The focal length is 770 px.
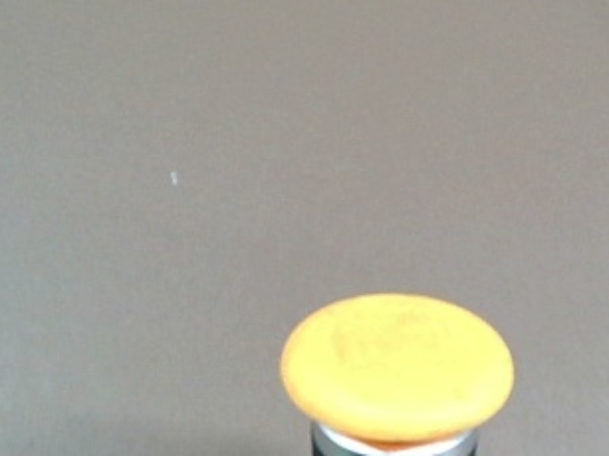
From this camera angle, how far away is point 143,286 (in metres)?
0.285

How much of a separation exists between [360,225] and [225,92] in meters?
0.077

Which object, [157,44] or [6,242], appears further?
[157,44]

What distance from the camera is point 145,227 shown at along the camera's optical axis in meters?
0.294

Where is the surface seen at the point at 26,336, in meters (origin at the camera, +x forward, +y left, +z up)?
(0.279, 0.093, -0.038)

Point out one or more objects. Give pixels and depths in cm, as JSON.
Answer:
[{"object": "button", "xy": [393, 371], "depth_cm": 12.1}]

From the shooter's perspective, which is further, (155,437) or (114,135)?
(114,135)

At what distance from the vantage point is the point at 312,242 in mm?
289

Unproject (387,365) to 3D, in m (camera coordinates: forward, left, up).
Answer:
(0.122, -0.013, -0.022)

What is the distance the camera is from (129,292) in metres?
0.284

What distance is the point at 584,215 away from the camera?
28.8 centimetres

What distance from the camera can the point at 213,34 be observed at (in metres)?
0.328

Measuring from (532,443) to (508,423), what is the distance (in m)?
0.011

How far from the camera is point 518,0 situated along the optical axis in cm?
33.1

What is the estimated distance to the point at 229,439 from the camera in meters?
0.260

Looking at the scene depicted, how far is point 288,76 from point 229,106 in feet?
0.088

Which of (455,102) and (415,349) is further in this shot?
(455,102)

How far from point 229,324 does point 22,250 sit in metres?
0.078
